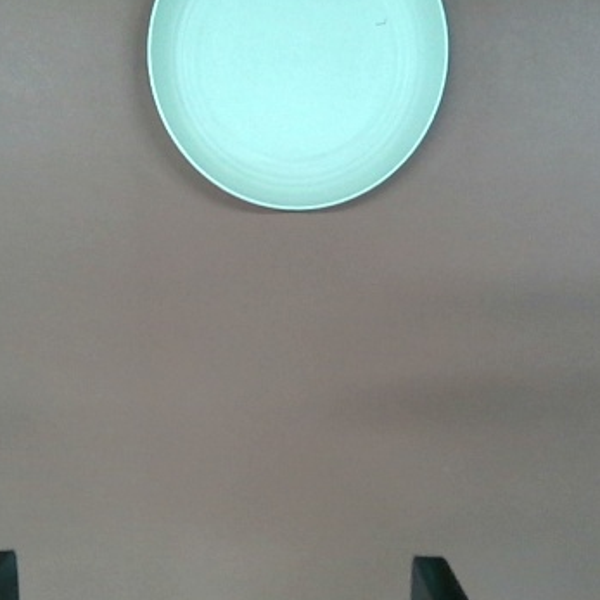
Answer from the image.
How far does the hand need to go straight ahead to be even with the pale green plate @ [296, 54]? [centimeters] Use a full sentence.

The approach depth from the fingertips to the pale green plate @ [296, 54] is about 38.1 cm.

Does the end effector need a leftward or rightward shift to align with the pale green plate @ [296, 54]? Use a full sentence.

To grasp the pale green plate @ [296, 54], the jaws have to slide right.

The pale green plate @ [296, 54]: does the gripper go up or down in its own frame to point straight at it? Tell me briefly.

It's up.

